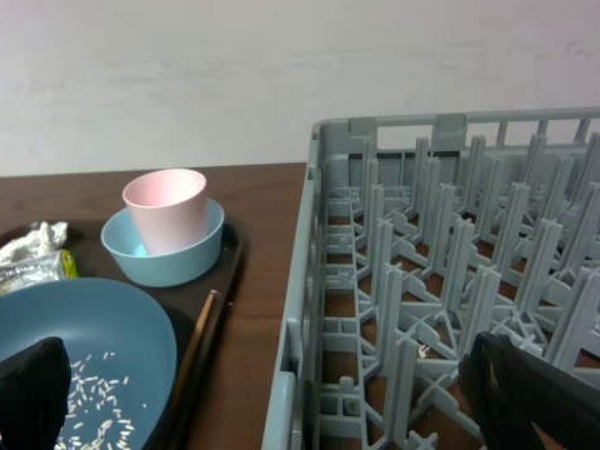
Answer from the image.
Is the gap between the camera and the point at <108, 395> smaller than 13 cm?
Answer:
no
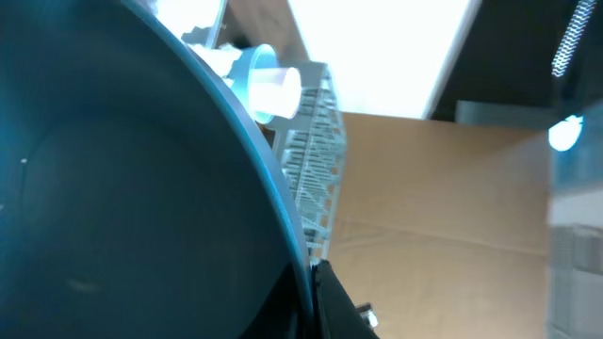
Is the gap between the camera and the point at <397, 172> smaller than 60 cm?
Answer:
no
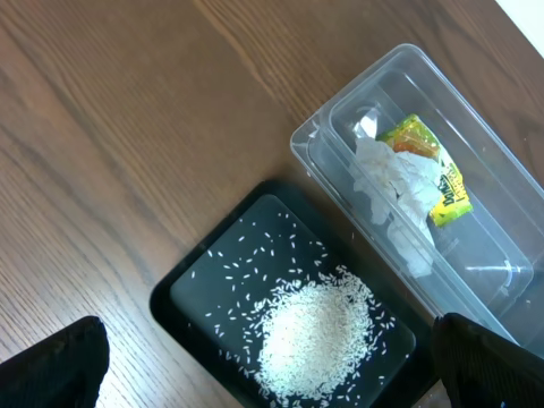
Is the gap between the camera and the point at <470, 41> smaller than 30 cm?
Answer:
no
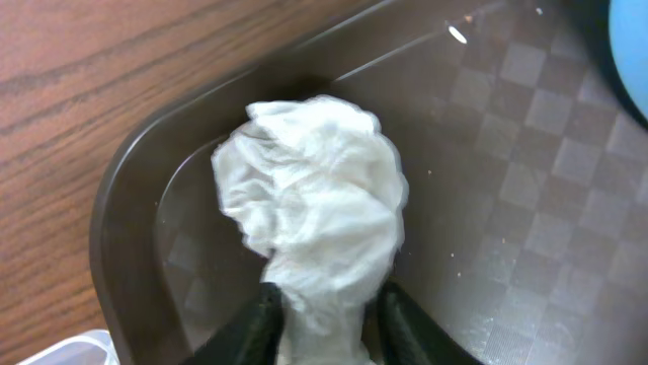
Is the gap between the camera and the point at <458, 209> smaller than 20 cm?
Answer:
yes
